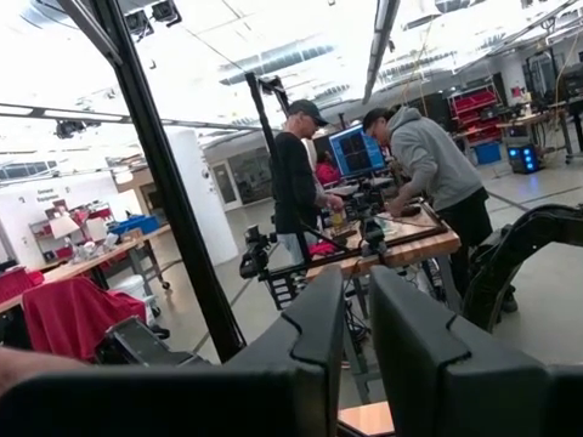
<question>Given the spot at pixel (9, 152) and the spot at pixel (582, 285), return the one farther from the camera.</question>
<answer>the spot at pixel (9, 152)</answer>
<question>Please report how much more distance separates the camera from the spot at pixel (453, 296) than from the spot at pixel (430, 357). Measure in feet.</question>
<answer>approximately 6.5 feet</answer>
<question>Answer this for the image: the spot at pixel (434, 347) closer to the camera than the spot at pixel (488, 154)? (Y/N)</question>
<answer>Y</answer>
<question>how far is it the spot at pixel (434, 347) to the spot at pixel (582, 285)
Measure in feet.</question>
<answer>approximately 10.4 feet</answer>
